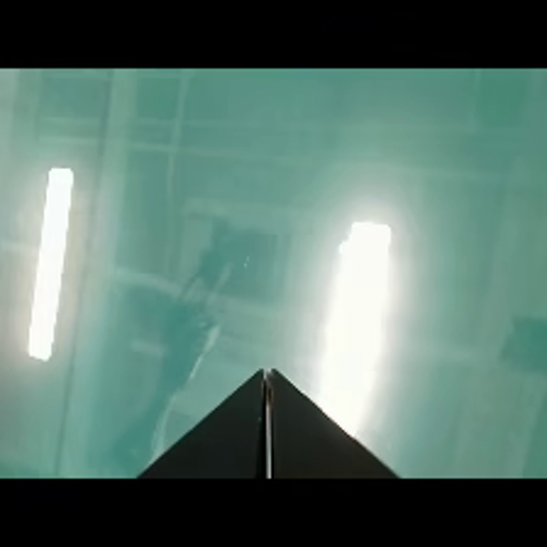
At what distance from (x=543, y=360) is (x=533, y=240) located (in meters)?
0.08

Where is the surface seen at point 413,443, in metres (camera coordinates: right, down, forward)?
(0.125, 0.099, 0.397)

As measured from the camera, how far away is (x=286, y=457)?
0.12 meters

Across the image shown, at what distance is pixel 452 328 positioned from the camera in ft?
1.25

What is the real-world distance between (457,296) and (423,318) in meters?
0.03

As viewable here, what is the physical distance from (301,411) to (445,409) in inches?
11.30

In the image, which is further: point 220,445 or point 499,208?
point 499,208

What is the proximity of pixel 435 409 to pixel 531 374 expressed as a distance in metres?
0.06

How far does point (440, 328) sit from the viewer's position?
386 millimetres

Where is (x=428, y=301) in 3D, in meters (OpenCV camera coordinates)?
(0.133, -0.002, 0.390)

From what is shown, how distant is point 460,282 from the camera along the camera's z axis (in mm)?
379

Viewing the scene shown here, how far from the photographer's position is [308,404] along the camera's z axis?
13.9 centimetres

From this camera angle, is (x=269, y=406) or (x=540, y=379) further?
(x=540, y=379)

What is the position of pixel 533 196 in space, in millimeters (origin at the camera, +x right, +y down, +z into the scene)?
(187, -68, 356)

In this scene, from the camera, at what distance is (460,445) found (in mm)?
382

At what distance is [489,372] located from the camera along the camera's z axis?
14.63 inches

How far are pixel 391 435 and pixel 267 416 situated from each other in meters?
0.29

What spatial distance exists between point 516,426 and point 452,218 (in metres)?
0.14

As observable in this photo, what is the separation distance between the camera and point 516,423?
36.5cm

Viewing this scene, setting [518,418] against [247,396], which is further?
[518,418]

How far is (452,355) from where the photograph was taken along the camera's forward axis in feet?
1.25
